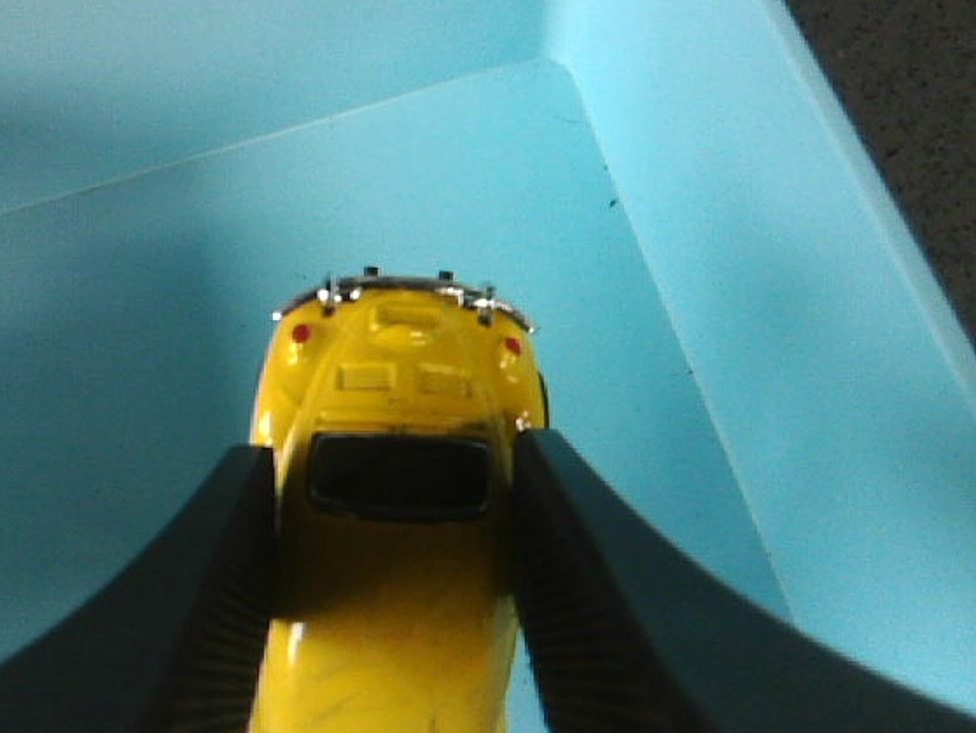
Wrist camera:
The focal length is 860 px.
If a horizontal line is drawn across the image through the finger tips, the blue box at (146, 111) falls above it.
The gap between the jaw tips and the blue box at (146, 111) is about 171 mm.
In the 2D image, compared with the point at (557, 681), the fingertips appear higher.
